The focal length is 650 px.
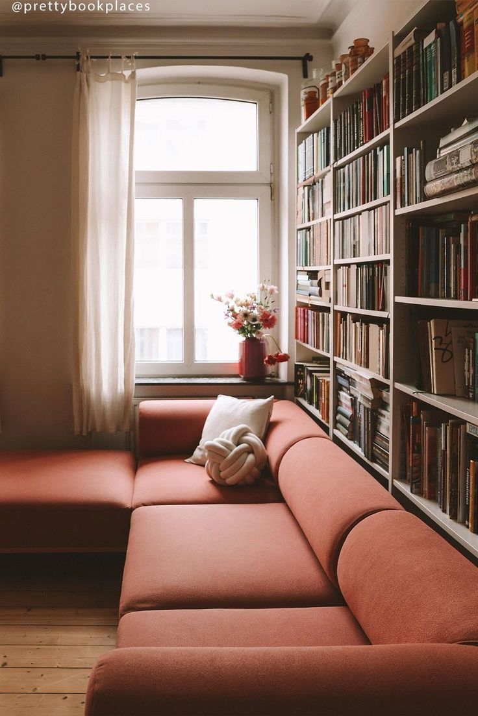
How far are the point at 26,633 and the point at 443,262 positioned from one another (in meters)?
2.10

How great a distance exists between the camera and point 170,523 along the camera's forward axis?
2.60 meters

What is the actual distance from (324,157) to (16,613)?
259cm

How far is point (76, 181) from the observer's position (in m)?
3.79

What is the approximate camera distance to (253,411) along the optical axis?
334 cm

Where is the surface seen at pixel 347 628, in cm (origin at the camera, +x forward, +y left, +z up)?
(180, -30, -75)

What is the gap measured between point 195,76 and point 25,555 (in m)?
3.02

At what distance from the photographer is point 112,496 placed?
9.88 feet

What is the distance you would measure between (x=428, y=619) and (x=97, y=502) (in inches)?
76.2

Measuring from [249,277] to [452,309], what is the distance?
2.15 m

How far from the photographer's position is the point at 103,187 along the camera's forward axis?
3.81 meters

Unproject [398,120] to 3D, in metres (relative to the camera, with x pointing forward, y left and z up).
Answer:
(2.25, -0.55, 0.82)

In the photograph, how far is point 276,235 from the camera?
14.1ft

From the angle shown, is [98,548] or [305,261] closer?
[98,548]

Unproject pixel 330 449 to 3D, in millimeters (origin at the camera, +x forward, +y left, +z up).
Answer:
(2684, -379, -376)

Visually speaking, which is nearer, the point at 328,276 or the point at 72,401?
the point at 328,276

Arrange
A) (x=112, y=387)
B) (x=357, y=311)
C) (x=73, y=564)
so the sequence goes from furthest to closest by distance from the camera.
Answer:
(x=112, y=387) → (x=73, y=564) → (x=357, y=311)

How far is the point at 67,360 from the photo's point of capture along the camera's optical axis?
4000 millimetres

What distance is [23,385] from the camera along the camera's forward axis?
13.1ft

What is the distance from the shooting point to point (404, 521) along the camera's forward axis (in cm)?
178

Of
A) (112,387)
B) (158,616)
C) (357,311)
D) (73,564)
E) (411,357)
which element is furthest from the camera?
(112,387)

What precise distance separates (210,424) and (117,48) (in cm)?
230

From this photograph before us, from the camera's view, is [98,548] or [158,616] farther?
[98,548]
